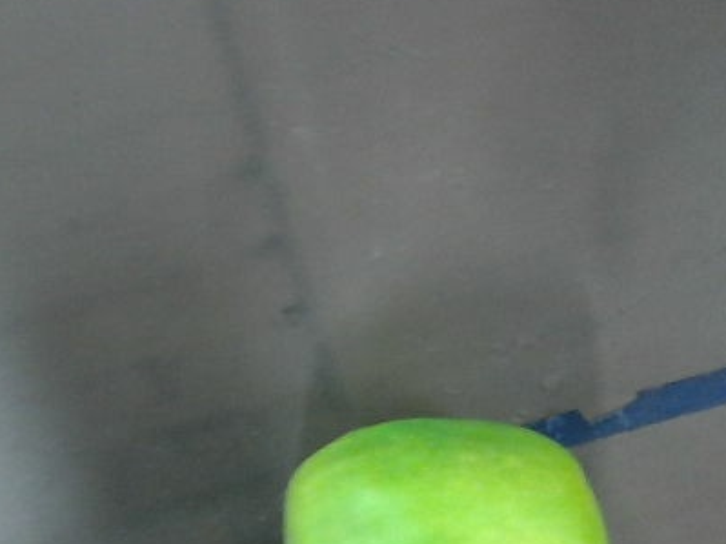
<question>the depth at the spot at (499, 377) (cm)?</question>
<answer>22.7 centimeters</answer>
<question>How far is the spot at (512, 90) away from the spot at (17, 286) (cm)?</question>
<answer>13.5 centimeters</answer>
<question>what depth is the spot at (715, 408) at
Measure in cm.</question>
<answer>23.4 centimeters</answer>
<question>Checking: how far is the spot at (665, 304) from my camera right now (cm)?</question>
<answer>22.7 centimeters</answer>
<question>Is the separation between the spot at (17, 286) and the camera under 50 centimeters? Reply YES or NO.</question>
<answer>YES</answer>
<question>More than 10 centimeters between the camera and the spot at (608, 250)? Reply YES or NO.</question>
<answer>YES</answer>
<question>Now find how far the spot at (190, 368) is from the spot at (608, 250). Measure in cm.</question>
<answer>11.4 centimeters</answer>
<question>Under 10 centimeters from the camera, the spot at (190, 368)? Reply YES or NO.</question>
<answer>NO</answer>
